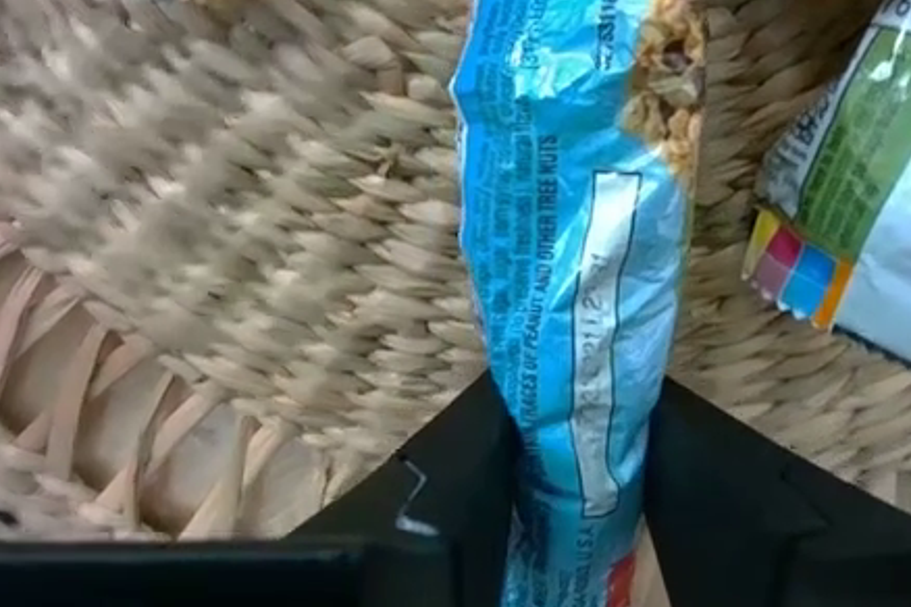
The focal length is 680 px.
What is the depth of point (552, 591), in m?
0.091
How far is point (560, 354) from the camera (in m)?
0.081
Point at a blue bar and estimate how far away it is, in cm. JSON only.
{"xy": [575, 296], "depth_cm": 7.9}
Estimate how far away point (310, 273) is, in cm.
10.9
